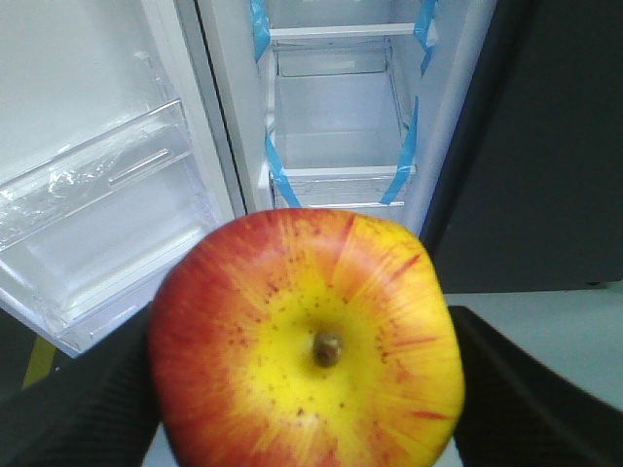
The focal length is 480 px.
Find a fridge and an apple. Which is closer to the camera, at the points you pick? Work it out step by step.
Fridge: at (161, 119), depth ≈ 51.4 cm
Apple: at (304, 347), depth ≈ 9.4 cm
Depths: 9.4 < 51.4
Answer: apple
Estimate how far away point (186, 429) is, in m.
0.087
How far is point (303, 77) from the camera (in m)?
1.178
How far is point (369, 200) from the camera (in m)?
1.030
